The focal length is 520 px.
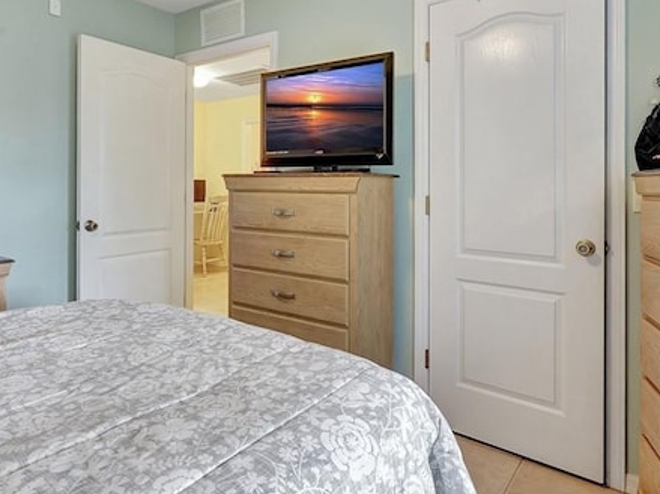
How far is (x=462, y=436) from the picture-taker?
103 inches

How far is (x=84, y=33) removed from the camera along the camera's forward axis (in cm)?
312

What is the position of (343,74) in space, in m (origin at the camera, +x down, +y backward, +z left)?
(-0.85, -2.61, -0.06)

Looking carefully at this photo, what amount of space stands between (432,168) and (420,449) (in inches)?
71.3

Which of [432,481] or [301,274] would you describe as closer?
[432,481]

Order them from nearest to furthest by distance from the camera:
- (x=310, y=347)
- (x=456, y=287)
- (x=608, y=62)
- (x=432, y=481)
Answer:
(x=432, y=481) < (x=310, y=347) < (x=608, y=62) < (x=456, y=287)

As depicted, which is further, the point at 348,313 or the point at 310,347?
the point at 348,313

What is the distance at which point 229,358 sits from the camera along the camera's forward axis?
1.20 meters

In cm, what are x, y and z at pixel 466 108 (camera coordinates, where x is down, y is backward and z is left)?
(-64, -252, -62)

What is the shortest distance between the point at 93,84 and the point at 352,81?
1.59 metres

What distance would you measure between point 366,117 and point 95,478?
215 cm

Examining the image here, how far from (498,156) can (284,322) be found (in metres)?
1.25

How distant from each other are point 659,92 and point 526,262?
0.80 meters

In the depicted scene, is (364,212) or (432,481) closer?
(432,481)

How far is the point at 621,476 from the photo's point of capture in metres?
2.24

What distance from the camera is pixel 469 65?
2.51 m

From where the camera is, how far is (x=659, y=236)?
169 cm

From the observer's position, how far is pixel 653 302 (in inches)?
68.9

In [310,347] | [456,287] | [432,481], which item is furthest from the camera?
[456,287]

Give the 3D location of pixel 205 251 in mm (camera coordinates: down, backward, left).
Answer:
(63, -7172, 1749)

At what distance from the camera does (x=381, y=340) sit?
262cm

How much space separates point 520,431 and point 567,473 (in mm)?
233

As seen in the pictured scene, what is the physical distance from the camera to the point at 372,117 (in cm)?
254
